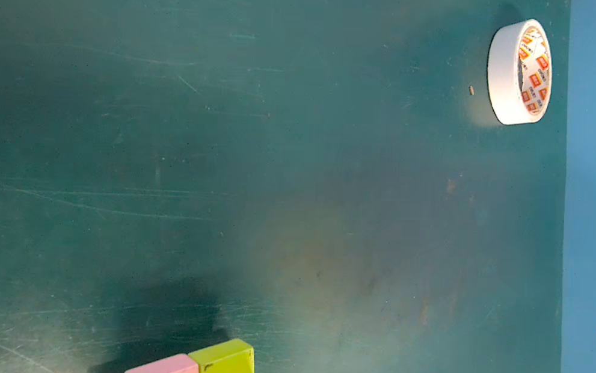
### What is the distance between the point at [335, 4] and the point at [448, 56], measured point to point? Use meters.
0.143

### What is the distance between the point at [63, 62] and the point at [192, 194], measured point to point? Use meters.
0.079

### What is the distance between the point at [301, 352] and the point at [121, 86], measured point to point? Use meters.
0.181

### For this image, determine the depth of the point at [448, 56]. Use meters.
0.366

